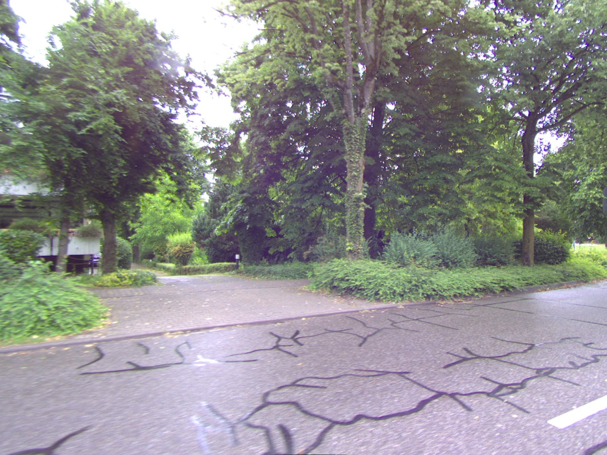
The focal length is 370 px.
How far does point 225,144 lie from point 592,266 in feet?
51.9

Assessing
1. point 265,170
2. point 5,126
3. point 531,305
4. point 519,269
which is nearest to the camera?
point 531,305

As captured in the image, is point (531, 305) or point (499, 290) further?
point (499, 290)

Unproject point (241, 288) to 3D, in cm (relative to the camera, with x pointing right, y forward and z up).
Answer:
(-167, 1010, -159)

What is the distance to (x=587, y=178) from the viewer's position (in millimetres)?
27694

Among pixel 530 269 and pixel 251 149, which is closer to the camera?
pixel 530 269

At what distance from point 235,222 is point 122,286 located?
804 centimetres

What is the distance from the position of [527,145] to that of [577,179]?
19.1 m

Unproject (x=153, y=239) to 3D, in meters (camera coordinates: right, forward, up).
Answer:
(-14.75, 37.25, -1.09)

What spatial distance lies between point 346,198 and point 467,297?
12.9 feet

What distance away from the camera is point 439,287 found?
925 cm

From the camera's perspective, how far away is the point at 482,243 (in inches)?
503

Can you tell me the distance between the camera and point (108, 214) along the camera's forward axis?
13.0 meters

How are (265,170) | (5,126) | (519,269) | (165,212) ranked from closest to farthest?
(5,126), (519,269), (265,170), (165,212)

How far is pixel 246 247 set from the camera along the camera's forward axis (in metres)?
16.9

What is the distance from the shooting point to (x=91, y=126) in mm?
8986

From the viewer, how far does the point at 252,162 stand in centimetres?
1542

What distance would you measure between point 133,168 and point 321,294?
7874 millimetres

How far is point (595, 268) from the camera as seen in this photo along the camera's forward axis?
15130 mm

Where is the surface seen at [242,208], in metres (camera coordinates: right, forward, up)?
(-2.71, 16.90, 0.80)

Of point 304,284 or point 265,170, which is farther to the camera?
point 265,170

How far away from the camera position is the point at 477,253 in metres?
12.8

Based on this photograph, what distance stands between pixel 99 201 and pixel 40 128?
13.9ft
